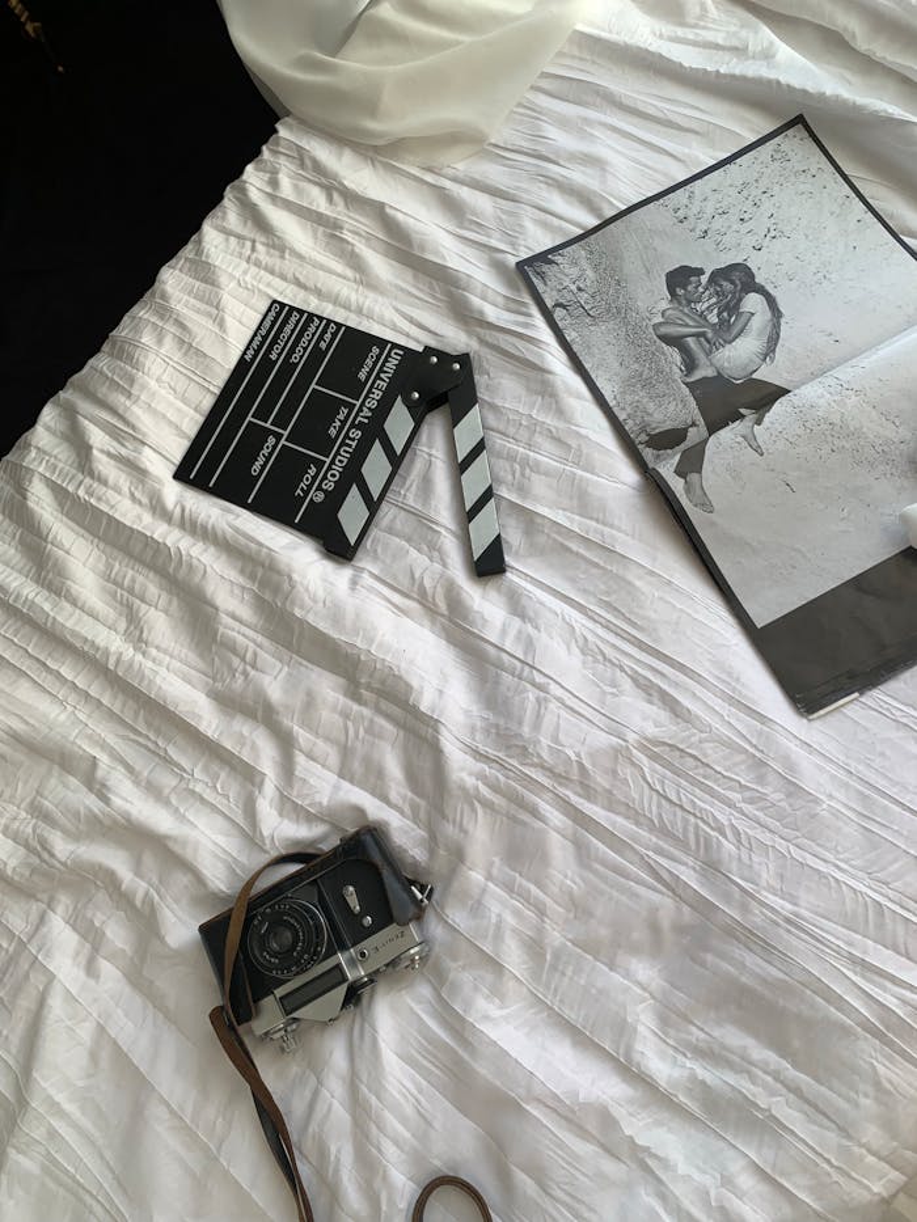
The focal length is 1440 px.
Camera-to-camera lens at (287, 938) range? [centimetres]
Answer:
around 95.9 centimetres
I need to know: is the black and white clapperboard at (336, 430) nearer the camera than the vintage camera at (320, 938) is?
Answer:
no
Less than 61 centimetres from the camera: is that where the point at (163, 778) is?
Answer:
no
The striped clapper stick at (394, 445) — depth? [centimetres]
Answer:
around 108.4 centimetres
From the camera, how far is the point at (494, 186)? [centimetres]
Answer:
around 114.7 centimetres
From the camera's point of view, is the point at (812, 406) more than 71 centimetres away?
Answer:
yes
